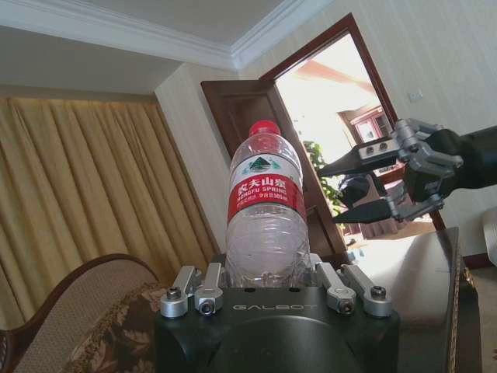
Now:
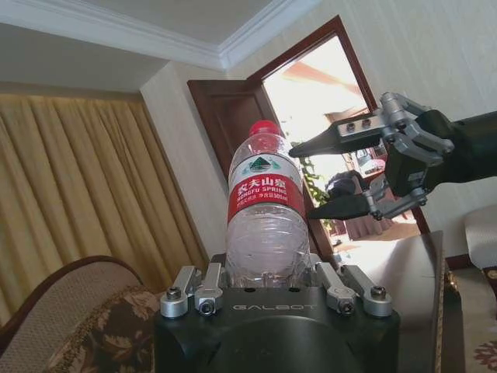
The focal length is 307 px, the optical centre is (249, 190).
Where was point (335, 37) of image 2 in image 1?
[348, 35]
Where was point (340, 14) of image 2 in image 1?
[353, 12]
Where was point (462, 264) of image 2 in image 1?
[480, 263]
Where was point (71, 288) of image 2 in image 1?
[91, 285]
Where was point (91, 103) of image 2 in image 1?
[107, 106]
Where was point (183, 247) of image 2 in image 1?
[197, 246]
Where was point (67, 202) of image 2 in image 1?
[85, 202]
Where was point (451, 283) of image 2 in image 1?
[467, 280]
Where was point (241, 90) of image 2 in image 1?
[253, 90]
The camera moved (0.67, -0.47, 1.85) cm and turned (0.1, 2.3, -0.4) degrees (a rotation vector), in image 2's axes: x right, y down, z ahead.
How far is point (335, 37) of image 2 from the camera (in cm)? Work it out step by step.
Same point in image 1: (348, 35)
Lens distortion: small
Without the rotation = (348, 35) rotated by (-0.1, -2.3, 0.4) degrees = (336, 38)
Parallax in x = 336 − 335 = 1 px, too small to triangulate
Estimated depth ≈ 237.3 cm
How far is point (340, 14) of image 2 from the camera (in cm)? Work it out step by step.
Same point in image 1: (353, 12)
Lens distortion: small
Without the rotation = (353, 12) rotated by (-0.1, -2.3, 0.4) degrees = (341, 16)
Parallax in y = 16 − 14 = 2 px, too small to triangulate
Estimated depth ≈ 227.5 cm
